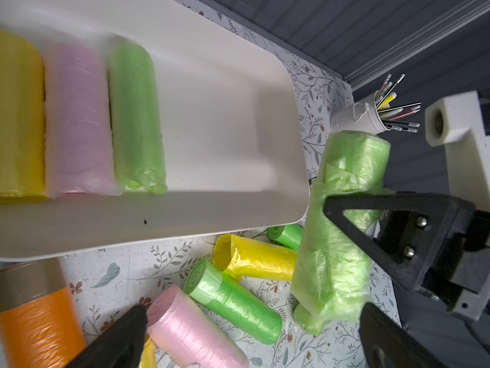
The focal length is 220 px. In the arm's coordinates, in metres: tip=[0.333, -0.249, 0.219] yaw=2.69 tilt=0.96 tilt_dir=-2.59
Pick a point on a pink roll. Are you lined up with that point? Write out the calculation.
Pink roll: pixel (186, 335)
Where the gripper would land if it went straight down: (144, 283)
Gap right in the picture ~ 0.036 m
Gap up in the picture ~ -0.045 m
Picture right, in the arm's axes = (cos(yaw), sin(yaw)) = (cos(2.69), sin(2.69)) = (-0.900, 0.436)
Picture up, in the arm's axes = (-sin(yaw), cos(yaw)) = (-0.436, -0.900)
Move = gap right * picture right + gap up * picture up = 0.036 * (-0.900, 0.436) + (-0.045) * (-0.436, -0.900) = (-0.013, 0.056) m
New position = tip + move = (0.333, -0.249) + (-0.013, 0.056) = (0.320, -0.193) m
Distance to move = sqrt((-0.013)**2 + 0.056**2) = 0.057 m
Lined up (within 0.02 m)? 0.057 >= 0.02, so no
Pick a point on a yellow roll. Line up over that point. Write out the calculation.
Yellow roll: pixel (2, 167)
Where the gripper would land if it went straight down: (144, 283)
Gap right in the picture ~ -0.122 m
Gap up in the picture ~ 0.086 m
Picture right, in the arm's axes = (cos(yaw), sin(yaw)) = (cos(2.69), sin(2.69)) = (-0.900, 0.436)
Picture up, in the arm's axes = (-sin(yaw), cos(yaw)) = (-0.436, -0.900)
Move = gap right * picture right + gap up * picture up = -0.122 * (-0.900, 0.436) + 0.086 * (-0.436, -0.900) = (0.072, -0.131) m
New position = tip + move = (0.333, -0.249) + (0.072, -0.131) = (0.405, -0.380) m
Distance to move = sqrt(0.072**2 + (-0.131)**2) = 0.149 m
Lined up to begin with (within 0.02 m)? 0.149 >= 0.02, so no
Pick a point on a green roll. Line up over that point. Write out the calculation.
Green roll: pixel (210, 286)
Where the gripper would land if it went straight down: (144, 283)
Gap right in the picture ~ 0.062 m
Gap up in the picture ~ -0.004 m
Picture right, in the arm's axes = (cos(yaw), sin(yaw)) = (cos(2.69), sin(2.69)) = (-0.900, 0.436)
Picture up, in the arm's axes = (-sin(yaw), cos(yaw)) = (-0.436, -0.900)
Move = gap right * picture right + gap up * picture up = 0.062 * (-0.900, 0.436) + (-0.004) * (-0.436, -0.900) = (-0.054, 0.031) m
New position = tip + move = (0.333, -0.249) + (-0.054, 0.031) = (0.279, -0.218) m
Distance to move = sqrt((-0.054)**2 + 0.031**2) = 0.062 m
Lined up to begin with (within 0.02 m)? 0.062 >= 0.02, so no
